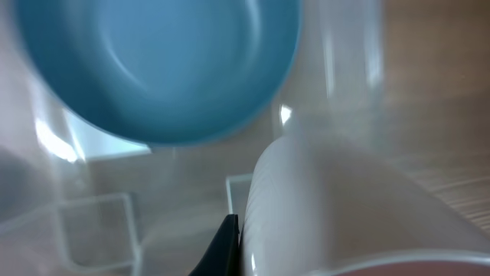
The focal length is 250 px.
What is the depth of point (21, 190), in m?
0.236
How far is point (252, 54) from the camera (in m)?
0.234
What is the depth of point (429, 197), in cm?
33.4
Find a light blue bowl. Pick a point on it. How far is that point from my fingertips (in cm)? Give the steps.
Where the fingertips would meet: at (243, 226), depth ≈ 9.5 cm
Light blue bowl: at (165, 68), depth ≈ 22.9 cm
Ahead = object depth - fingertip depth = 22.9 - 9.5 = 13.4 cm
Right of the fingertips ≈ -7.4 cm
Down from the fingertips ≈ -9.8 cm
Total distance = sqrt(ahead^2 + right^2 + down^2) = sqrt(13.4^2 + (-7.4)^2 + (-9.8)^2) = 18.2 cm
